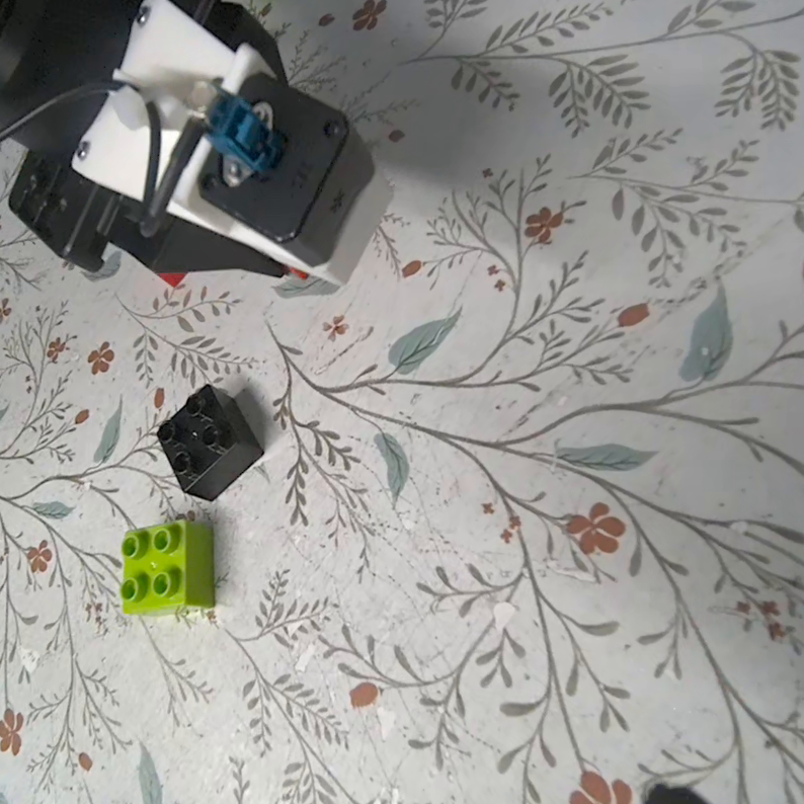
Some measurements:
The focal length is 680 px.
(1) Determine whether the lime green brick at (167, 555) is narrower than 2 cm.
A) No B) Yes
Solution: A
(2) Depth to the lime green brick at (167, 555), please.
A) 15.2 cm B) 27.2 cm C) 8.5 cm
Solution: B
